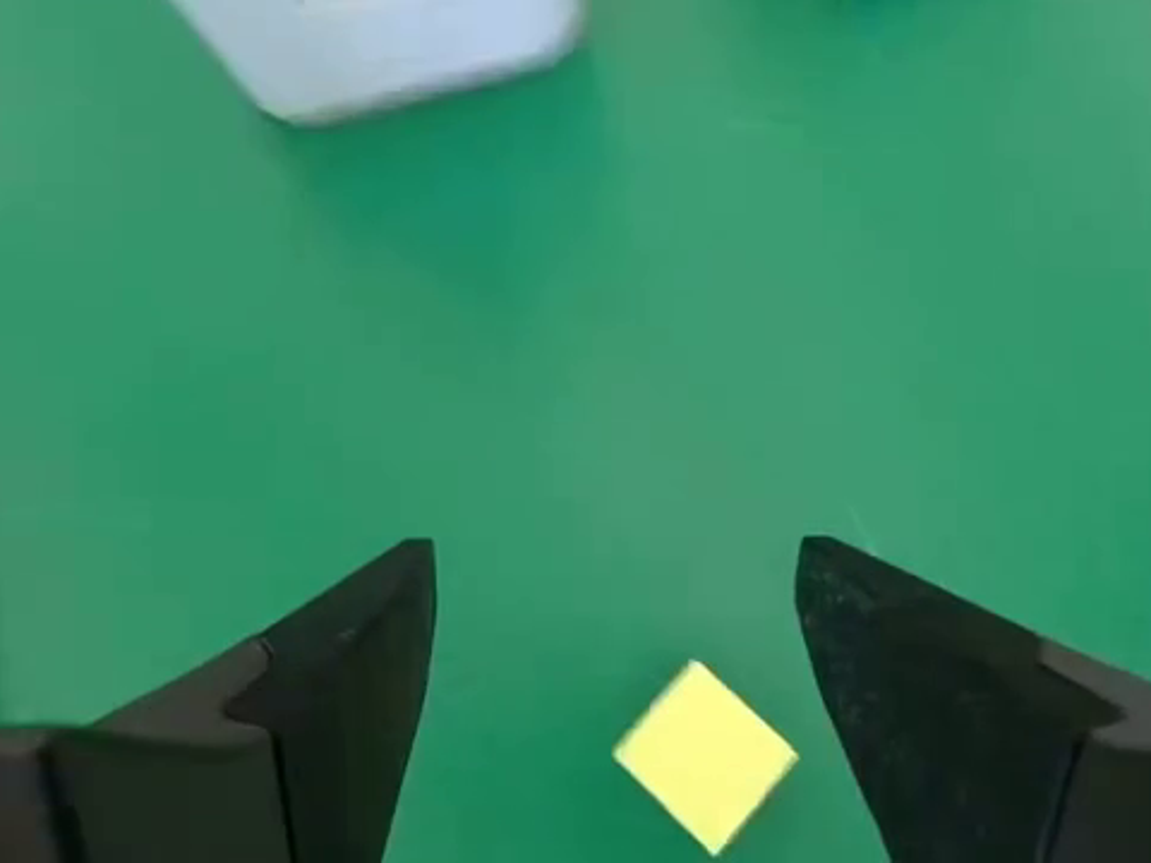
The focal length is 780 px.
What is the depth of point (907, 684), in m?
0.08
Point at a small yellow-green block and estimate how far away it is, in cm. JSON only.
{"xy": [706, 756], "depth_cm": 17.2}
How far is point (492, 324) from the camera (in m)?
0.24
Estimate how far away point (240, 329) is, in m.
0.25
